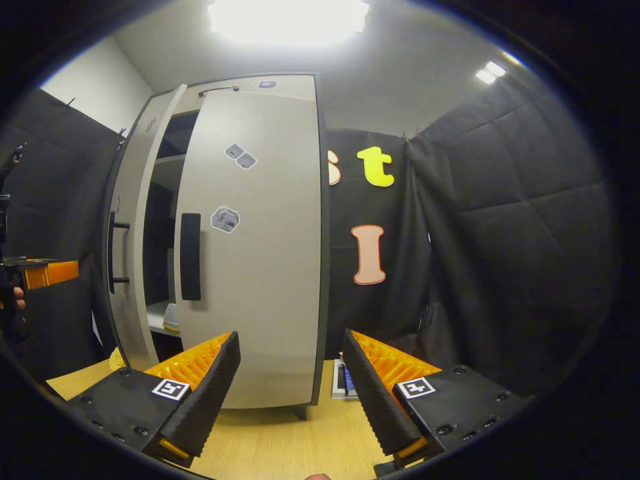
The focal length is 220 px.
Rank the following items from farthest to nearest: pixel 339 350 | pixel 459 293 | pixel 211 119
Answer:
pixel 339 350 > pixel 459 293 > pixel 211 119

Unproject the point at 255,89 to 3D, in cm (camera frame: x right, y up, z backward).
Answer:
(-15.0, 45.7, -41.2)

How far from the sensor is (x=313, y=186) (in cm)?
36.9

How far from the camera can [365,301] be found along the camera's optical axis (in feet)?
3.568

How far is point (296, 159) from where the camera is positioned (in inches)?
14.06

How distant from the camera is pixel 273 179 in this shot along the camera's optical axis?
1.100ft

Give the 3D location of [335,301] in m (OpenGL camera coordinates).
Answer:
(0.084, -0.357, -1.069)

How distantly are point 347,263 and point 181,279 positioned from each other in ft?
3.021

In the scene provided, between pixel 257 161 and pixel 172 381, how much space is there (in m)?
0.348

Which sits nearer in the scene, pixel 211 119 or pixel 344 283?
pixel 211 119

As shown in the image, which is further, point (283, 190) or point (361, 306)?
point (361, 306)

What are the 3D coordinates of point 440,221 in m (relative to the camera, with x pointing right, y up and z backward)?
(0.606, 0.105, -0.948)

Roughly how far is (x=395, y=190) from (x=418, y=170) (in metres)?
0.211

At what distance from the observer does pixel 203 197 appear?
27.9 cm

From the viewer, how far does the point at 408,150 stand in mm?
1212

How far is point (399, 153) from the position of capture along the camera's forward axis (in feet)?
4.001

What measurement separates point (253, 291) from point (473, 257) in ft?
2.842

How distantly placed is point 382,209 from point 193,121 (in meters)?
1.023

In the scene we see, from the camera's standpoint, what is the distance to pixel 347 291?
1084 mm

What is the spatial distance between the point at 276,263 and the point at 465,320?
0.890 meters

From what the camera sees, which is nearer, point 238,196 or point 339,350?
point 238,196

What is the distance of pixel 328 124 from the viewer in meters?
1.192

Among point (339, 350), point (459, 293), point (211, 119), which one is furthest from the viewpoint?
point (339, 350)
